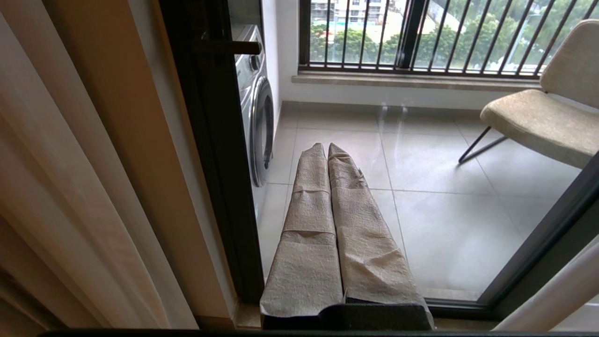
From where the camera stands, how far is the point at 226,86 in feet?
1.947

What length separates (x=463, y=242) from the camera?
1.408m

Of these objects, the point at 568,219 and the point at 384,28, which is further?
the point at 384,28

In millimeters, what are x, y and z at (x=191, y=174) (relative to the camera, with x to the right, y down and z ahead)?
(-238, -5, 667)

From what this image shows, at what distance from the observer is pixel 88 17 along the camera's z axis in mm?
436

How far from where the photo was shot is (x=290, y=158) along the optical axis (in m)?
1.773

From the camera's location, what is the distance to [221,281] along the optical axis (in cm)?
93.2

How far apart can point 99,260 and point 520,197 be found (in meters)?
1.843

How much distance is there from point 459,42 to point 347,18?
2.358 ft

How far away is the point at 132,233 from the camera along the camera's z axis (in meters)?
0.630

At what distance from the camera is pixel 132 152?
0.589m

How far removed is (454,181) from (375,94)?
759 millimetres

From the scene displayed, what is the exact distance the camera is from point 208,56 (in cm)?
53.7

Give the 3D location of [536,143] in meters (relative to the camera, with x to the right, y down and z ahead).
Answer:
(1.102, -0.159, 1.411)

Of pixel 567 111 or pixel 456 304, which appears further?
pixel 567 111

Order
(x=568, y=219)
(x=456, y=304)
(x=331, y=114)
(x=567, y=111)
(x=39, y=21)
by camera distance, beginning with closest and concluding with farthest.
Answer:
(x=39, y=21) → (x=568, y=219) → (x=456, y=304) → (x=567, y=111) → (x=331, y=114)

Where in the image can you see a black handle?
(230, 47)

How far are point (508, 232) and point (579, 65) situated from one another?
3.071ft
